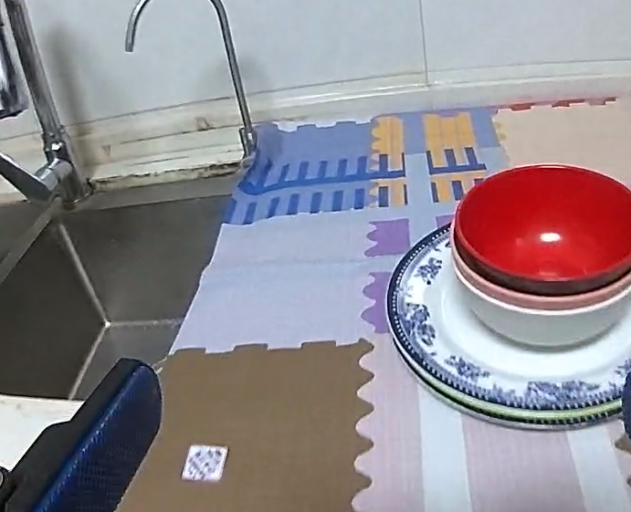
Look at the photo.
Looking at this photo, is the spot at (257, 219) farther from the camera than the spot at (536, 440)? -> Yes.
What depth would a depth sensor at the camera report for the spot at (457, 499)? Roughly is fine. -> 28 cm or so.
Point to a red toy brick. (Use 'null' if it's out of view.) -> null
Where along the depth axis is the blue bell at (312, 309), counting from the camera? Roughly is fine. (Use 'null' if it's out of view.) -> null
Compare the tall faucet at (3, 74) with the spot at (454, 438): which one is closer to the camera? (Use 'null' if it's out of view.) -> Going with the spot at (454, 438).
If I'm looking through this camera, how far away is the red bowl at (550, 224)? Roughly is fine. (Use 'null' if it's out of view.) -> 36 cm from the camera.
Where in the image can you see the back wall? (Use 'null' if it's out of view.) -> (304, 13)
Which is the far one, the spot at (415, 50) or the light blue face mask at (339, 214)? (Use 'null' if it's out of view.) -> null
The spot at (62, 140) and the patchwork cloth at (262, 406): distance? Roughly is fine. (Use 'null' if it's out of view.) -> Roughly 50 cm.
